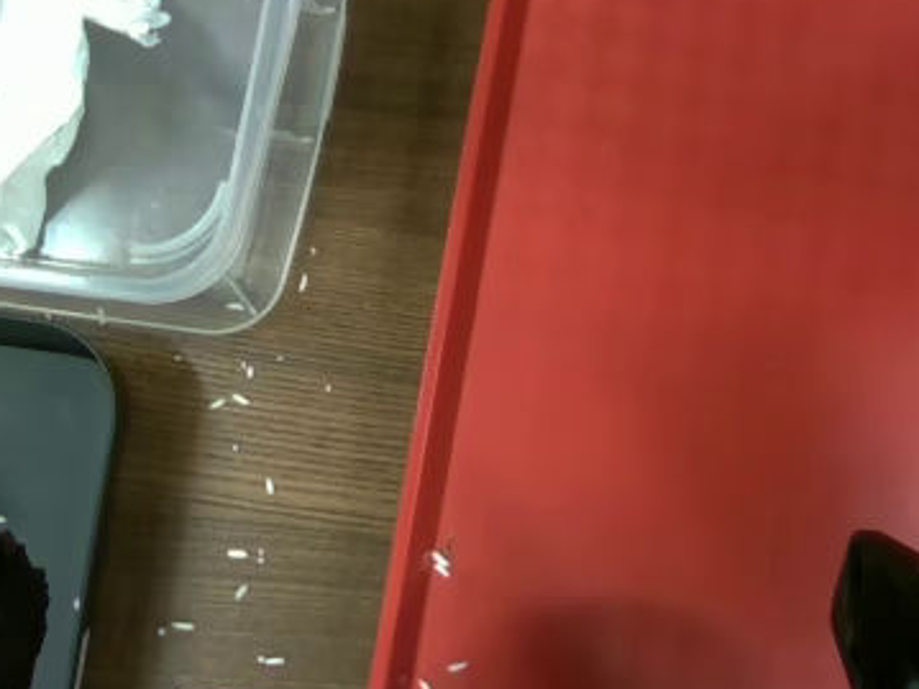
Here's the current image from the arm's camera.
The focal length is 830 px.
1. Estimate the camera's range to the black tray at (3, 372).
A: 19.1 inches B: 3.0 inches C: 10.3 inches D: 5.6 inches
C
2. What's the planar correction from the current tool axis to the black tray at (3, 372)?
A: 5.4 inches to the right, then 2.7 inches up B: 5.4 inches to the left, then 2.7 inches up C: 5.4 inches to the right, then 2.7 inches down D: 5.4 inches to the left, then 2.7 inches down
D
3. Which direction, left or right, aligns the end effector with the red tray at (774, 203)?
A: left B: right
B
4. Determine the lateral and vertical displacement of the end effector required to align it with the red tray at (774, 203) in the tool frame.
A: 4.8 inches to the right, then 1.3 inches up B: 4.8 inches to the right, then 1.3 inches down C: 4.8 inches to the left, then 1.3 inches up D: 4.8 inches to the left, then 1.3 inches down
B
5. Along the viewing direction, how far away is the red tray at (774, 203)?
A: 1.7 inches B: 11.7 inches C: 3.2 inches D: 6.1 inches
B
